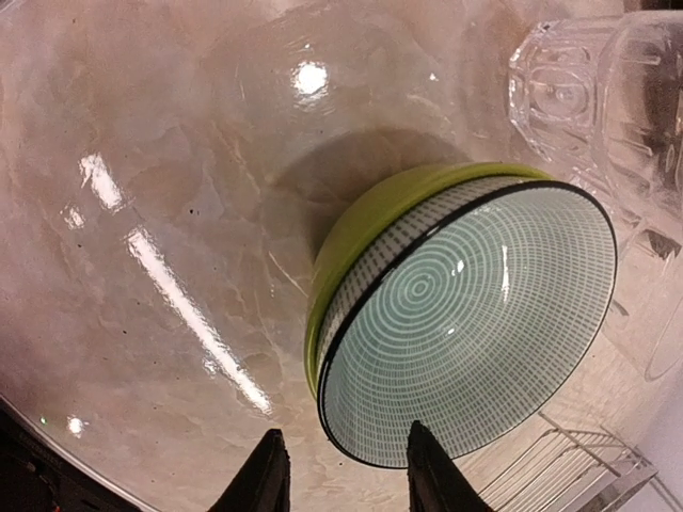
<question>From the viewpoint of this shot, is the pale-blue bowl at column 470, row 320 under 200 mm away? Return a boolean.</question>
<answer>true</answer>
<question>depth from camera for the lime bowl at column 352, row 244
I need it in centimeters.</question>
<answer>The distance between the lens and the lime bowl at column 352, row 244 is 9.4 cm.</answer>
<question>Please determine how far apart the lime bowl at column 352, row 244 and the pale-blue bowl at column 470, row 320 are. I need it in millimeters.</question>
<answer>The lime bowl at column 352, row 244 and the pale-blue bowl at column 470, row 320 sit about 88 mm from each other.</answer>
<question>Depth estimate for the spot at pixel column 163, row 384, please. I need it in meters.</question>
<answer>The spot at pixel column 163, row 384 has a depth from the camera of 0.157 m.</answer>
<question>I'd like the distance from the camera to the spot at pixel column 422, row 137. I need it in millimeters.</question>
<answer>The depth of the spot at pixel column 422, row 137 is 140 mm.</answer>
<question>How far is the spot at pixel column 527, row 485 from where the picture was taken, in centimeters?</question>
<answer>The spot at pixel column 527, row 485 sits 41.8 cm from the camera.</answer>
